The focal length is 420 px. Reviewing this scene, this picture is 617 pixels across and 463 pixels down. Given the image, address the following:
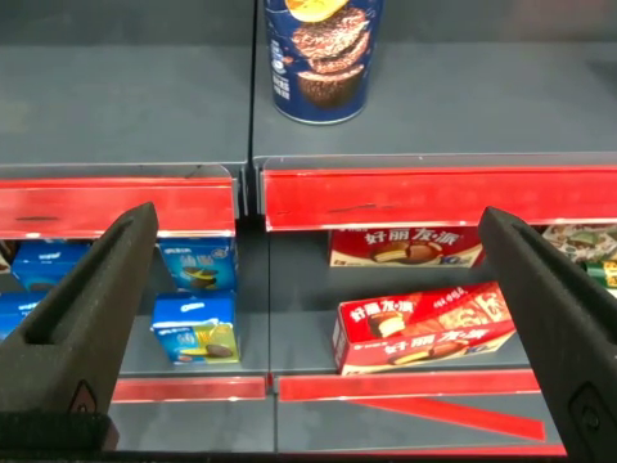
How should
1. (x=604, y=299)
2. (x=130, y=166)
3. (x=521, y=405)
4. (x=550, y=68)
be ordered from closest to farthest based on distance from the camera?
(x=604, y=299), (x=130, y=166), (x=550, y=68), (x=521, y=405)

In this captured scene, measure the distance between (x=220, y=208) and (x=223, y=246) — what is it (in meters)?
0.216

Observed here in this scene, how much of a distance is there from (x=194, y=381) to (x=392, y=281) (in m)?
0.311

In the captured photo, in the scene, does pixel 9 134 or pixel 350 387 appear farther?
pixel 350 387

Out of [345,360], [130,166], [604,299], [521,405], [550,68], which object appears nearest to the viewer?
[604,299]

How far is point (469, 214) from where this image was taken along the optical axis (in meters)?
0.277

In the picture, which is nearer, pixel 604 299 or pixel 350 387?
pixel 604 299

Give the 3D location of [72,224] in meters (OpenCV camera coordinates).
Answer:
(-0.149, -0.004, 0.258)

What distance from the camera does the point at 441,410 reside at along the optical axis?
2.121ft

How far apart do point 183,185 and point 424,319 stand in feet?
1.169

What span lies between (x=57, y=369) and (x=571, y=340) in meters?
0.097

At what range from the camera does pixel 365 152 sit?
26.9 centimetres

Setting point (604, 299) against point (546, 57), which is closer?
point (604, 299)

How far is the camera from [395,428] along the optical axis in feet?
2.067

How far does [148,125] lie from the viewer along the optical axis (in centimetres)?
27.7

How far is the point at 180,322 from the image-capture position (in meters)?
0.464

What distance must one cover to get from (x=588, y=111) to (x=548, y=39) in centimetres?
8.7

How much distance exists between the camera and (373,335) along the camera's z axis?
49.3 centimetres

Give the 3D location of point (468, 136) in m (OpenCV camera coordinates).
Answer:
(0.104, -0.062, 0.280)

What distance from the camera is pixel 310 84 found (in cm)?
25.8

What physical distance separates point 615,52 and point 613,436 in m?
0.367

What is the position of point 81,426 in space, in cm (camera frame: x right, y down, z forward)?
(-3.4, 2.9, 6.1)

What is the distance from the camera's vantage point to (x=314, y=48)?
23.9cm
